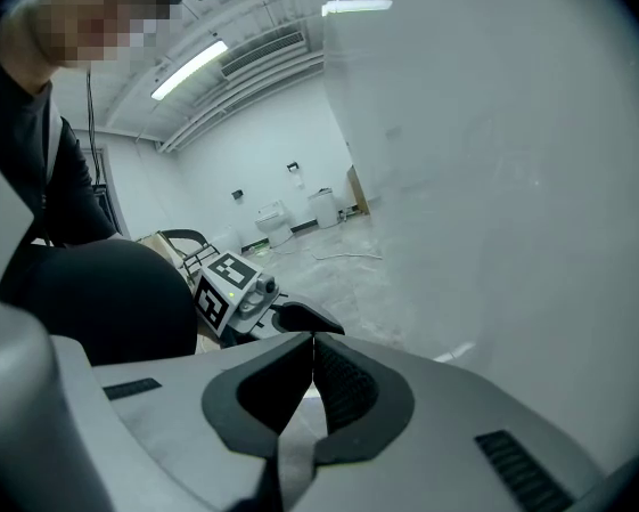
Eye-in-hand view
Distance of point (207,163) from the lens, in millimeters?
2790mm.
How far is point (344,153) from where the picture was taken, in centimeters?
262.3cm.
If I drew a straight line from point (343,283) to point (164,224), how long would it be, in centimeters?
327.1cm.
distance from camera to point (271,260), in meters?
1.716m.
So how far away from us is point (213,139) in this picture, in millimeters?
2623mm.
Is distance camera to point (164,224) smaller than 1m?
No.
